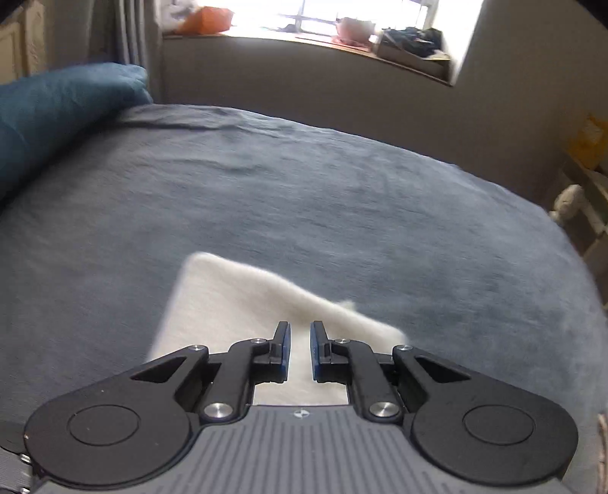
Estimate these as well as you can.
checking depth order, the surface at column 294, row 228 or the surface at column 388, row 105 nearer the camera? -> the surface at column 294, row 228
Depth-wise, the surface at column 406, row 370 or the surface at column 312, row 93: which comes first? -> the surface at column 406, row 370
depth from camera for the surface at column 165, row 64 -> 102.6 cm
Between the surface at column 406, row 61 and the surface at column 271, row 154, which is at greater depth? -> the surface at column 406, row 61
